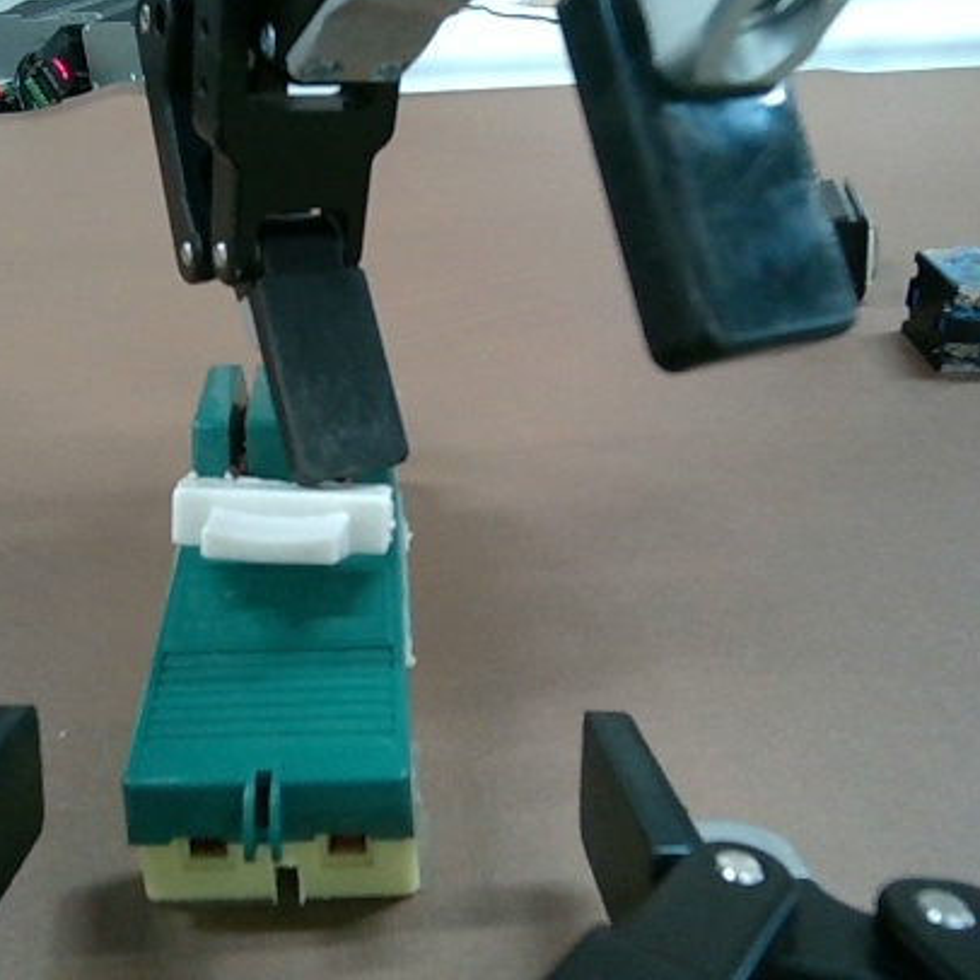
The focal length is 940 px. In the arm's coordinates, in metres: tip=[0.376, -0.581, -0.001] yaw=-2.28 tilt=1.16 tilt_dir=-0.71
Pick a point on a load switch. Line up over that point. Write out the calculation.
Load switch: pixel (278, 667)
Spot straight below the gripper: (310, 764)
Gap right in the picture ≈ -0.003 m
Gap up in the picture ≈ 0.001 m
Picture right, in the arm's axes = (cos(yaw), sin(yaw)) = (cos(-2.28), sin(-2.28)) = (-0.651, -0.759)
Picture up, in the arm's axes = (-sin(yaw), cos(yaw)) = (0.759, -0.651)
Move = gap right * picture right + gap up * picture up = -0.003 * (-0.651, -0.759) + 0.001 * (0.759, -0.651) = (0.003, 0.002) m
Target = tip + move = (0.376, -0.581) + (0.003, 0.002) = (0.379, -0.579) m
Length of the move = sqrt(0.003^2 + 0.002^2) = 0.004 m
Already lined up (within 0.02 m)? 0.004 < 0.02, so yes
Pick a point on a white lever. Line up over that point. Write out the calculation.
White lever: pixel (286, 517)
Spot straight below the gripper: (310, 764)
Gap right in the picture ≈ -0.003 m
Gap up in the picture ≈ 0.024 m
Picture right, in the arm's axes = (cos(yaw), sin(yaw)) = (cos(-2.28), sin(-2.28)) = (-0.651, -0.759)
Picture up, in the arm's axes = (-sin(yaw), cos(yaw)) = (0.759, -0.651)
Move = gap right * picture right + gap up * picture up = -0.003 * (-0.651, -0.759) + 0.024 * (0.759, -0.651) = (0.020, -0.013) m
Target = tip + move = (0.376, -0.581) + (0.020, -0.013) = (0.396, -0.594) m
Length of the move = sqrt(0.020^2 + (-0.013)^2) = 0.024 m
Already lined up (within 0.02 m)? 0.024 >= 0.02, so no
